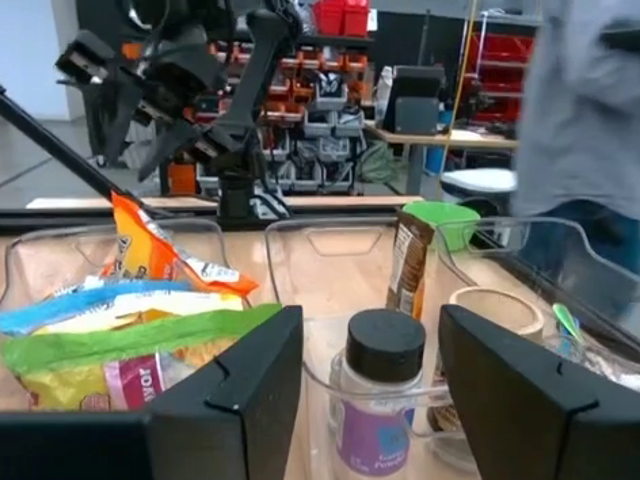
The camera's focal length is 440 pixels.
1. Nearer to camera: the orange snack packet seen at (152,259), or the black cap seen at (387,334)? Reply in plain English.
Out of the orange snack packet seen at (152,259) and the black cap seen at (387,334), closest to the camera is the black cap.
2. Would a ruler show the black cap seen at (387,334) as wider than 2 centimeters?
yep
